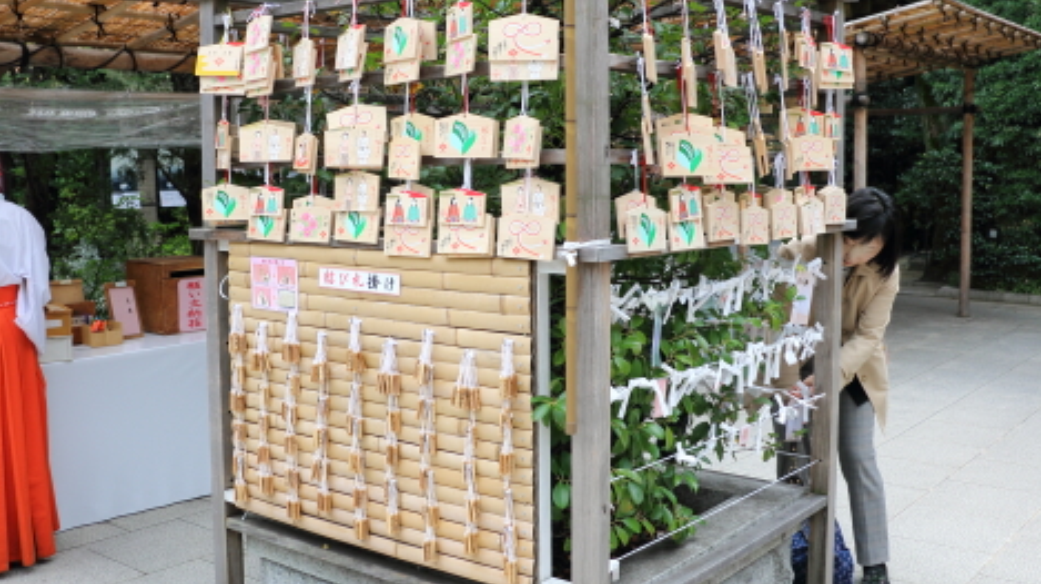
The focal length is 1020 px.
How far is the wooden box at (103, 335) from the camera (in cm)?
536.7
